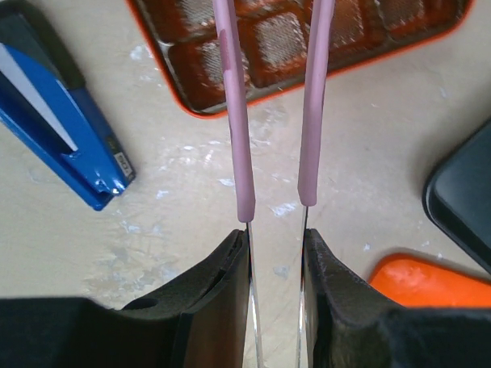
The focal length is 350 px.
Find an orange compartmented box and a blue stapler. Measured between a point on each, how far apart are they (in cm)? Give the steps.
Orange compartmented box: at (394, 14), depth ≈ 23.7 cm
Blue stapler: at (13, 65), depth ≈ 23.4 cm
Offset in the image plane ≈ 26.2 cm
Depth offset = 23.7 - 23.4 = 0.3 cm
Distance = √(offset in the image plane² + depth offset²) = √(26.2² + 0.3²) = 26.2 cm
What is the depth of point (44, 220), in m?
0.32
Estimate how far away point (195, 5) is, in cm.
23.7
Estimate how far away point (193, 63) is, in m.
0.24
